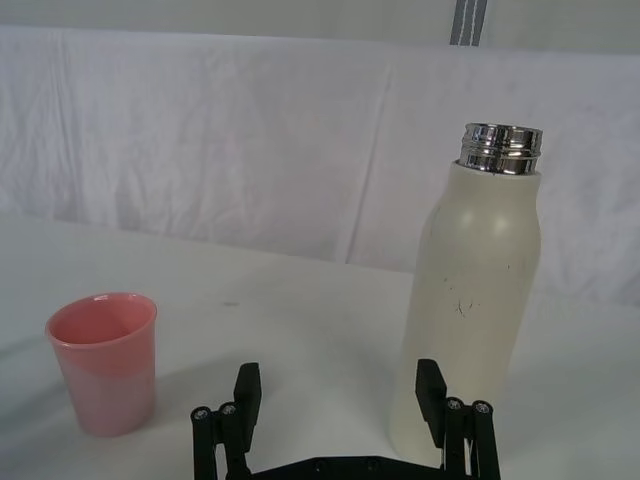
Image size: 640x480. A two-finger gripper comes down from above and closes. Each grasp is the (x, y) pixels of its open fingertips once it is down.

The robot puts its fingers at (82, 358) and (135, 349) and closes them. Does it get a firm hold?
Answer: No

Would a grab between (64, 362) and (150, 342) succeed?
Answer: No

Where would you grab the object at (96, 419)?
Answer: [[33, 370], [174, 336]]

